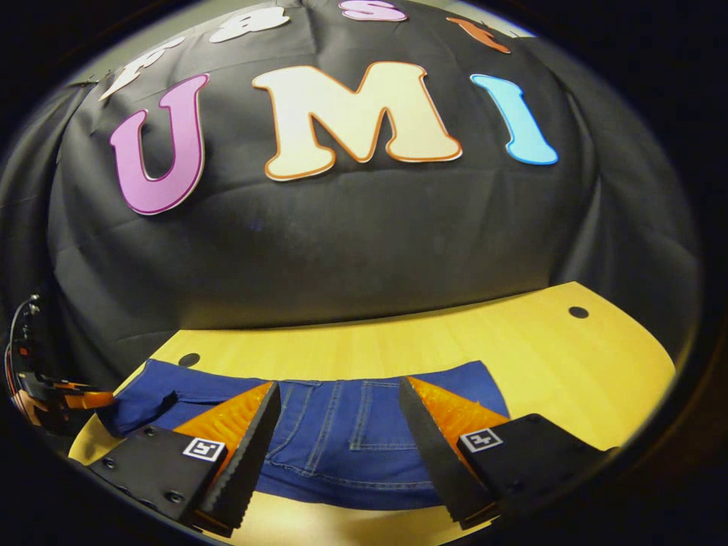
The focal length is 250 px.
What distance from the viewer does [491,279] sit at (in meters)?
0.48

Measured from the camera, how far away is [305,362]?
0.38 m

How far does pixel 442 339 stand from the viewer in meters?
0.41

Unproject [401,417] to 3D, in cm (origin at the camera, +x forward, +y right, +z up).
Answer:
(22.9, 4.8, -18.5)

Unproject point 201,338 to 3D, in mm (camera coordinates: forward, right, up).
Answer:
(453, -376, -174)

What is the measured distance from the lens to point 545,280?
1.694 feet

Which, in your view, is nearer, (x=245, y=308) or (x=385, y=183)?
(x=385, y=183)

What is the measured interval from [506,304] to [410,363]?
0.989 ft

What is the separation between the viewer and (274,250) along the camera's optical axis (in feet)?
1.33

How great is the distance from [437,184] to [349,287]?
271 millimetres

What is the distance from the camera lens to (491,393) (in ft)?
0.79

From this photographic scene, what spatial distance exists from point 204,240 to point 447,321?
507 mm

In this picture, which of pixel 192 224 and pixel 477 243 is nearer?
pixel 192 224

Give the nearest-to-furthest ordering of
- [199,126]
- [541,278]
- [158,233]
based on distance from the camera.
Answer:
[199,126]
[158,233]
[541,278]

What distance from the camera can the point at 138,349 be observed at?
433 millimetres

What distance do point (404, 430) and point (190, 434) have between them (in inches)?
8.76

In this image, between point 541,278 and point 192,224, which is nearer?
point 192,224

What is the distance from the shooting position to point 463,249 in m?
0.45

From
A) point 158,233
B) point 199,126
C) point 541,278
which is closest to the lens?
point 199,126

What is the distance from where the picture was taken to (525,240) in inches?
17.98

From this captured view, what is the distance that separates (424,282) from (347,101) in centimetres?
41.5

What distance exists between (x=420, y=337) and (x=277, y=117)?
0.52 metres

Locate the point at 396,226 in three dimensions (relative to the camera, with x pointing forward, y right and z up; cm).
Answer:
(41.4, 5.7, 9.2)
